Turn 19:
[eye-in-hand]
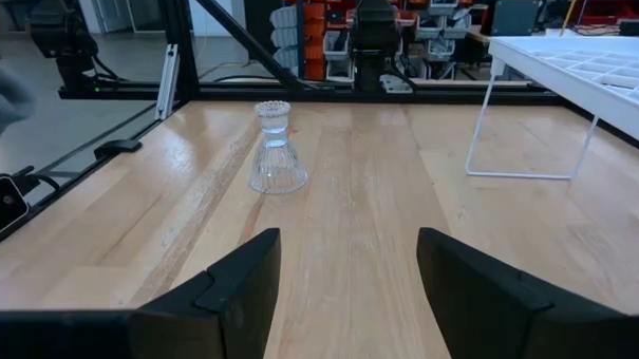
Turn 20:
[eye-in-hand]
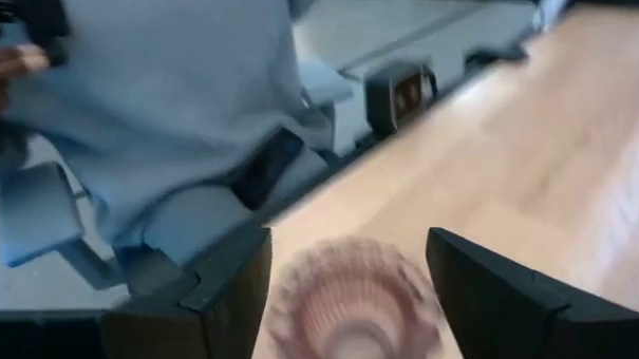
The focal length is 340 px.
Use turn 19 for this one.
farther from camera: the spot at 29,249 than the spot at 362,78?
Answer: No
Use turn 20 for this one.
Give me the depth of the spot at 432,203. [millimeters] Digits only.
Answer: 232
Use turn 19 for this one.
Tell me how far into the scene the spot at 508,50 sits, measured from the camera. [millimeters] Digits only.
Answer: 308
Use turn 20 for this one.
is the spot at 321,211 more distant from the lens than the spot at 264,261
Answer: Yes
